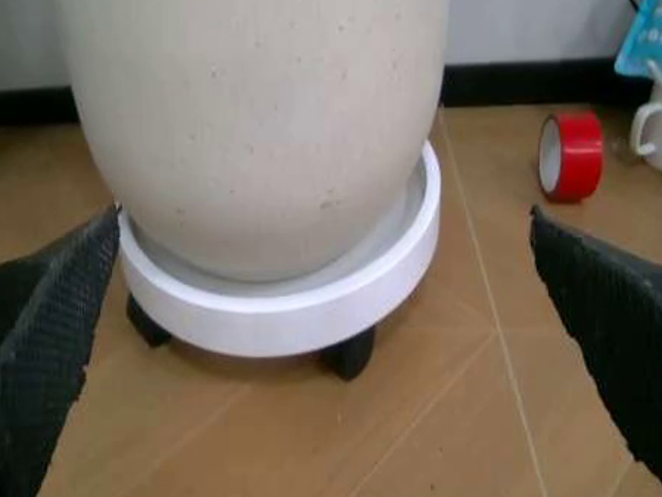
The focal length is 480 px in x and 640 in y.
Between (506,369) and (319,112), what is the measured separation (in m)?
0.299

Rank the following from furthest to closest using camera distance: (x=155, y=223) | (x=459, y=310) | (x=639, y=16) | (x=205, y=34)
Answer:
(x=639, y=16)
(x=459, y=310)
(x=155, y=223)
(x=205, y=34)

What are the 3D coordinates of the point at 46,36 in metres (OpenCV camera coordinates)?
(-0.558, -0.312, 0.855)

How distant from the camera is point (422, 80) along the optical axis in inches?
15.87

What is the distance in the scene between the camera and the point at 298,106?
13.47 inches

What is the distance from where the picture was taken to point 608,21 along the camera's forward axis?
832mm

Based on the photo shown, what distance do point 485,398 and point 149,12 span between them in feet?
1.317

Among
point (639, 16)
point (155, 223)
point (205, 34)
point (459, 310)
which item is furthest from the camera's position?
point (639, 16)

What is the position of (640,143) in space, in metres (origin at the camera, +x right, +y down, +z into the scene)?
(0.441, -0.114, 0.731)

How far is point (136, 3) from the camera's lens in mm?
301

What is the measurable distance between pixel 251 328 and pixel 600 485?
1.033 ft

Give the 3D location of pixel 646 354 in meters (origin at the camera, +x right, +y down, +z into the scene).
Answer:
(0.056, 0.014, 0.093)

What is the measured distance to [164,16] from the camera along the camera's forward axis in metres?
0.302

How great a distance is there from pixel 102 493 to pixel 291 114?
31.2 cm

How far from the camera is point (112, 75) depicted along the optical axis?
0.338 m

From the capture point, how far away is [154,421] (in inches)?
18.53

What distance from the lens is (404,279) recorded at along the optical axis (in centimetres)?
48.0

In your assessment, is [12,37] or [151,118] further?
[12,37]

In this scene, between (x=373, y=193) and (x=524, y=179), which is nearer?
(x=373, y=193)

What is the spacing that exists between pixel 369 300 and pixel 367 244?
0.142 ft

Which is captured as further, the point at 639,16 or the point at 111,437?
the point at 639,16

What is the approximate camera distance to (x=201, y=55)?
12.34 inches

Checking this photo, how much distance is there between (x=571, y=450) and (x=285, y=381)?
26.8 centimetres
